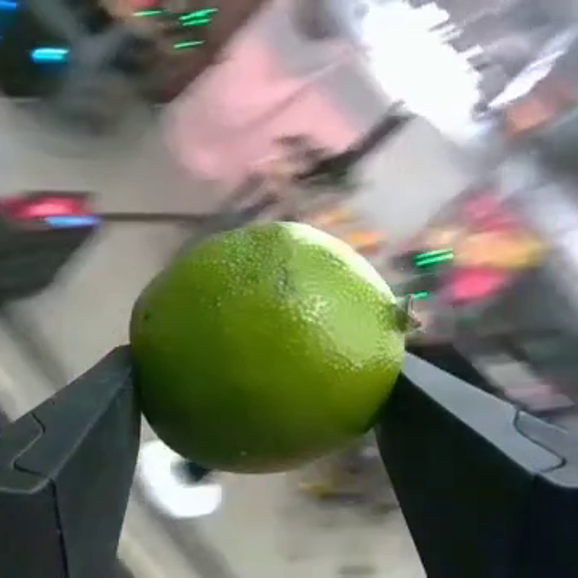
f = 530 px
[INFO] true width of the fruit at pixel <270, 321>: 5 centimetres.
